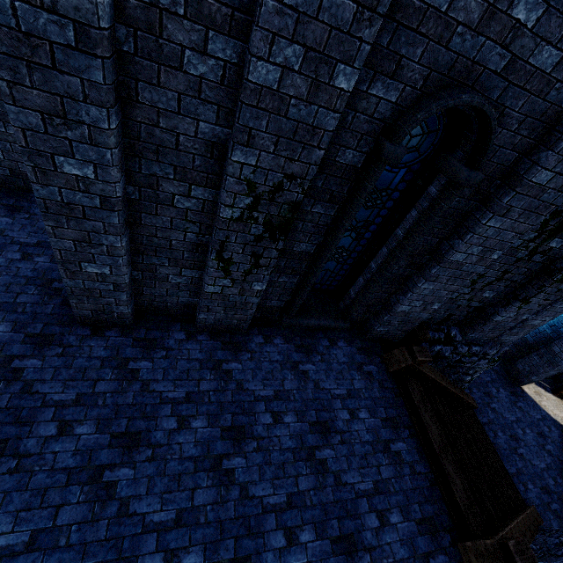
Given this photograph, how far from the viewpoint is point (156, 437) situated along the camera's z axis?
402 centimetres

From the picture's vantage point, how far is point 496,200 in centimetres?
409

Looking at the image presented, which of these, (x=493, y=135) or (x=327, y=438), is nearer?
(x=493, y=135)

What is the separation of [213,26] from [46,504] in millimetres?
5291

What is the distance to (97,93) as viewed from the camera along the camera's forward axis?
7.92 ft

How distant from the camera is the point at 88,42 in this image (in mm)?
2168

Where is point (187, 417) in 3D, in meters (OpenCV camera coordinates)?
(-1.44, 2.09, 4.32)

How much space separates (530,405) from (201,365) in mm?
13502

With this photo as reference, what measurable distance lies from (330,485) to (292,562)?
1058mm

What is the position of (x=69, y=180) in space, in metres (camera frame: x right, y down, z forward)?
(-2.21, -1.05, 2.93)

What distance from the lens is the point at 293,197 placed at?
3449 millimetres

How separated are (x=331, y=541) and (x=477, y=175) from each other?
5.26m

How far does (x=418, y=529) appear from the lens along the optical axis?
4332 millimetres

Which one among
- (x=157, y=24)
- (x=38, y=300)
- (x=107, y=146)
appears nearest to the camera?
(x=157, y=24)

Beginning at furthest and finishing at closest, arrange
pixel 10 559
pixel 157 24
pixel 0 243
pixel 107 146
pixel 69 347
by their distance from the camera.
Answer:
pixel 0 243 > pixel 69 347 > pixel 10 559 > pixel 107 146 > pixel 157 24

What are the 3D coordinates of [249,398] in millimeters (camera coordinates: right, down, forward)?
(-550, 1996, 4820)

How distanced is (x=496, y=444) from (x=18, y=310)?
13.5 meters

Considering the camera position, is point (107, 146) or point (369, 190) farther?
point (369, 190)

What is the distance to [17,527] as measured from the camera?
3.08 metres

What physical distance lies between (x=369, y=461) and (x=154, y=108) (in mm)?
5856

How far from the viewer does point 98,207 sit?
320 cm

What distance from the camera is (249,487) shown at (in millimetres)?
3988

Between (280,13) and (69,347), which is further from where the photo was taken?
(69,347)
